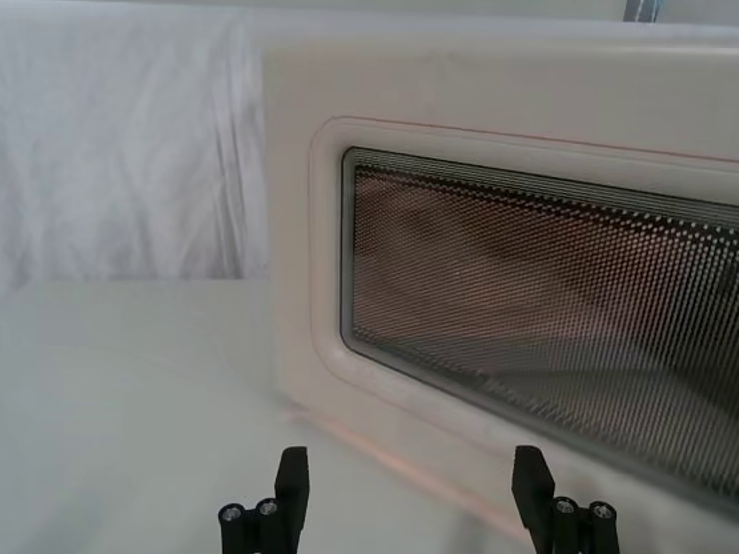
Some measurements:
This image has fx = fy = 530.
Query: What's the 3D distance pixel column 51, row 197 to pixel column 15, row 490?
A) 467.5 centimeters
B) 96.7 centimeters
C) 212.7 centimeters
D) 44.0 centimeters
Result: D)
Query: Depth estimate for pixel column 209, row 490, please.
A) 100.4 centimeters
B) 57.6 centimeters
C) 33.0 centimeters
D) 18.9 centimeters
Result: C)
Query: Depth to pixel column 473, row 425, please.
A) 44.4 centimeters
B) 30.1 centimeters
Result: B)
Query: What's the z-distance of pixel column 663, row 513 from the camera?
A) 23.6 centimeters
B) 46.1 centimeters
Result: A)
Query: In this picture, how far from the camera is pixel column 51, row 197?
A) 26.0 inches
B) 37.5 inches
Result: A)
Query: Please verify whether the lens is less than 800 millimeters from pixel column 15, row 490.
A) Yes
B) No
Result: A)
